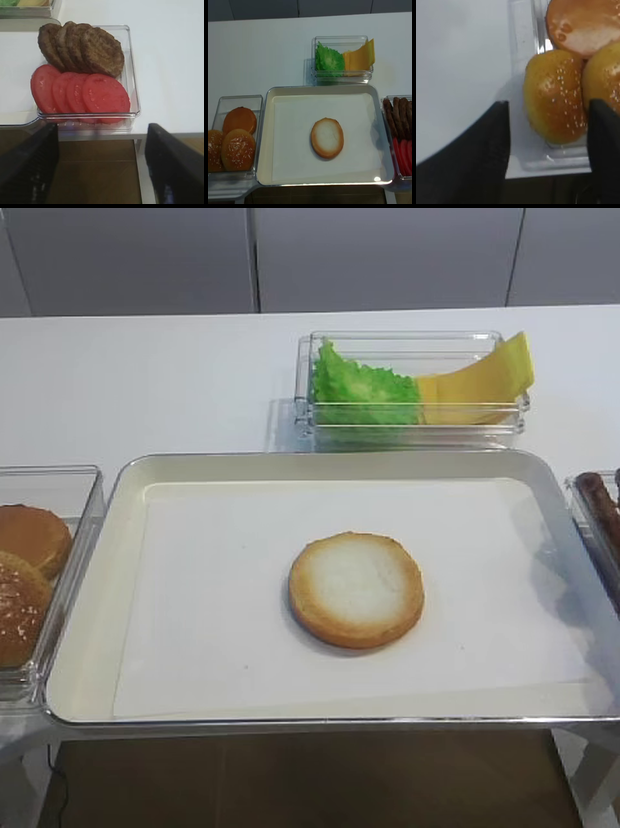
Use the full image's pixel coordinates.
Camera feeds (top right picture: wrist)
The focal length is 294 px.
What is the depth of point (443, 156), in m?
0.077
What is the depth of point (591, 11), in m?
0.316
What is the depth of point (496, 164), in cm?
9.8
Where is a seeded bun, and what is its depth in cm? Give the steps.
Pixel: (556, 97)
Edges: (552, 51), (556, 144)
Size in the image = √((556 - 552)² + (144 - 51)²) = 93 px
Physical size ≈ 8.4 cm
Depth = focal length × physical size / size in the image = 294 × 8.4 / 93 = 26.6 cm
